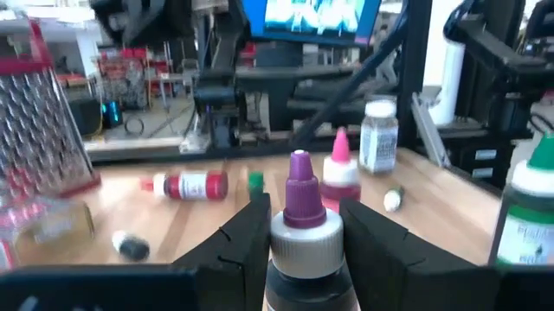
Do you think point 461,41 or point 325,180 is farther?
point 461,41

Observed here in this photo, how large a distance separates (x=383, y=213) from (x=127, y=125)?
431.8 cm

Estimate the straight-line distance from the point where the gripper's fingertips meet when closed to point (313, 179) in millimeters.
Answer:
20

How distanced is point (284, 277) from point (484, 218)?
31.4 cm

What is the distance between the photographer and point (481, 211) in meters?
0.325

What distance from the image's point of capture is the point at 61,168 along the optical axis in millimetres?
407

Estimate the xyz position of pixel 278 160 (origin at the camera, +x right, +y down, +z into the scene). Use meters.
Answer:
(-0.002, 0.004, 0.516)

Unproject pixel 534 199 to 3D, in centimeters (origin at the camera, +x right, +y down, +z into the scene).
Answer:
(17.7, 2.9, 19.2)

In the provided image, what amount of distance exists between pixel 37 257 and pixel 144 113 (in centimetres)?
488.4

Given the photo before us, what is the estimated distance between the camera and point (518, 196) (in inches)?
7.83

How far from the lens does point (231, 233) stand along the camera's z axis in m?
0.073

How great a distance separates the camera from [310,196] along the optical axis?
0.092 meters

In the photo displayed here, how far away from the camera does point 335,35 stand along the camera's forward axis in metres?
1.011

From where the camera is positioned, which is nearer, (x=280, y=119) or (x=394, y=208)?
(x=394, y=208)

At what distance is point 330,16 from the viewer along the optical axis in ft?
3.140

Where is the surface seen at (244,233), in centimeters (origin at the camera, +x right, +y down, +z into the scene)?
(-0.9, 2.0, 7.3)

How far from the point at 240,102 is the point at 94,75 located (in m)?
4.893

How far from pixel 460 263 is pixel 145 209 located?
0.369 m

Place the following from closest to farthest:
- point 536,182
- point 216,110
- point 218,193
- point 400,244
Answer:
point 400,244 → point 536,182 → point 218,193 → point 216,110

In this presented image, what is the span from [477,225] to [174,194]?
36.3 cm

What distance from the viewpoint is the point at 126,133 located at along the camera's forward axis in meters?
3.578

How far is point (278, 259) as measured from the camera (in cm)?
9.3

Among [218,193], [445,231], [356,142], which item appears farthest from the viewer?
[356,142]

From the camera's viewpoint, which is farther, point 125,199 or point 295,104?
point 295,104

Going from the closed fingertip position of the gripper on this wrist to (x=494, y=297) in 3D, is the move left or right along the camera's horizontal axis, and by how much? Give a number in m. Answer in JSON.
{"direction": "right", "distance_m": 0.019}

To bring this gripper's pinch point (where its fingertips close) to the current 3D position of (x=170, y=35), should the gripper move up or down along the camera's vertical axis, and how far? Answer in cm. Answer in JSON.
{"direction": "up", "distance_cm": 15.8}

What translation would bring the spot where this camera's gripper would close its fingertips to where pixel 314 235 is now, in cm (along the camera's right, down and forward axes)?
(0.1, 0.5, -2.2)
